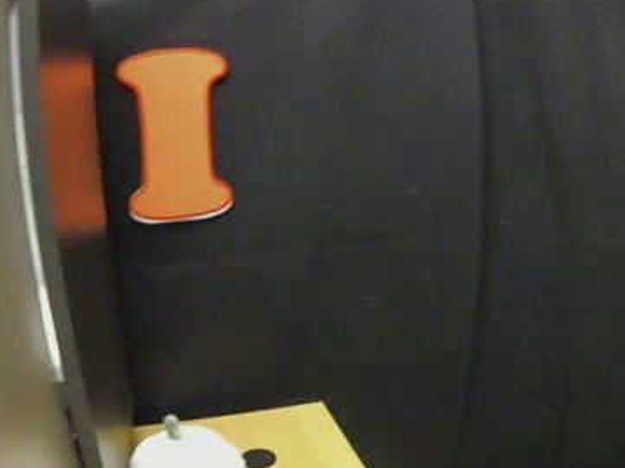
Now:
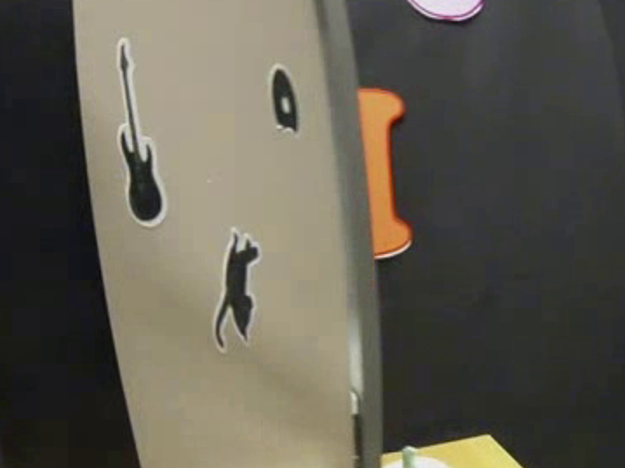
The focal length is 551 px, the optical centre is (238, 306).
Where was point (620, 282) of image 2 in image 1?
[469, 247]
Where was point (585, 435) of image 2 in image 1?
[434, 401]
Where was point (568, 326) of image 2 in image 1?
[408, 290]
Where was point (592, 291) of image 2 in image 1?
[436, 255]
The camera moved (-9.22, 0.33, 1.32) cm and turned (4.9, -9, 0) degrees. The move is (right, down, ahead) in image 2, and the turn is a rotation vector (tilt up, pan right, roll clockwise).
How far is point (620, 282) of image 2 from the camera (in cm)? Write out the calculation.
Same point in image 1: (469, 247)
Lens distortion: too large to triangulate
Depth by eye ≈ 53.3 cm
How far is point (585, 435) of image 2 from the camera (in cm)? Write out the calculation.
Same point in image 1: (434, 401)
Lens distortion: too large to triangulate
Depth by eye ≈ 57.6 cm
